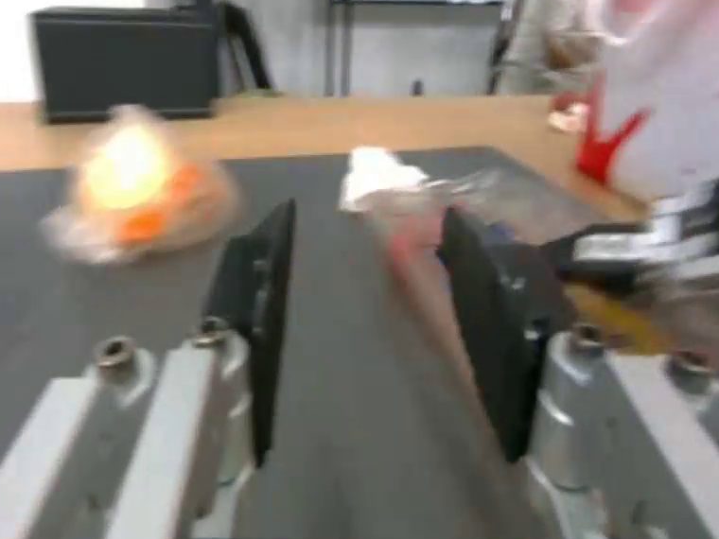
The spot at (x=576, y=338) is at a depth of 0.082 metres.
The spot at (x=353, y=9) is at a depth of 2.811 metres.
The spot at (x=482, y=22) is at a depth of 3.131 metres.
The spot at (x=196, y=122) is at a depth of 0.562 metres.
